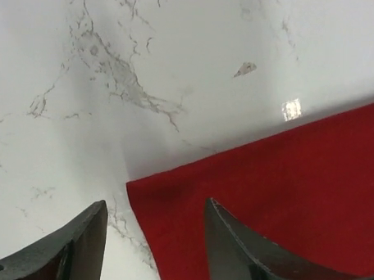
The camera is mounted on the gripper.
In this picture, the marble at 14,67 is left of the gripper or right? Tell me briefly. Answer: Left, that's it.
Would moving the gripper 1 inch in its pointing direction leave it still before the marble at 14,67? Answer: Yes
